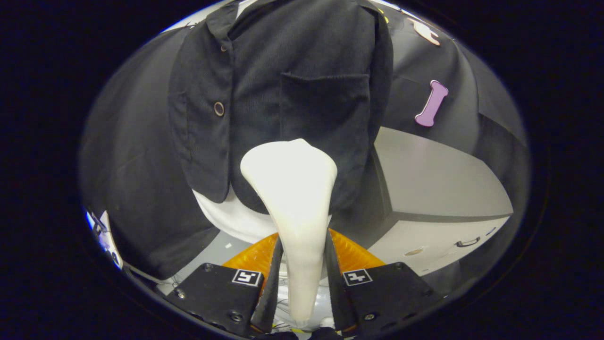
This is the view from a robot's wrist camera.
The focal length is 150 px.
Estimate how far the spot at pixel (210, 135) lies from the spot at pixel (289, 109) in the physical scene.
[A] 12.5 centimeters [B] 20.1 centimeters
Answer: [A] 12.5 centimeters
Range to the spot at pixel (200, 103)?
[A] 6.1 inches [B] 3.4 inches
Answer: [A] 6.1 inches
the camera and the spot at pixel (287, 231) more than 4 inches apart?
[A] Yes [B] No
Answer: [A] Yes
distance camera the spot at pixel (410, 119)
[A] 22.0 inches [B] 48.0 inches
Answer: [A] 22.0 inches
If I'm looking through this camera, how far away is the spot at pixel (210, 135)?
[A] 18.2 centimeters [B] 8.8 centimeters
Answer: [A] 18.2 centimeters
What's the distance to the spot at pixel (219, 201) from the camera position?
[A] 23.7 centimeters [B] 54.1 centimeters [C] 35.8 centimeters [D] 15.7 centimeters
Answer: [A] 23.7 centimeters
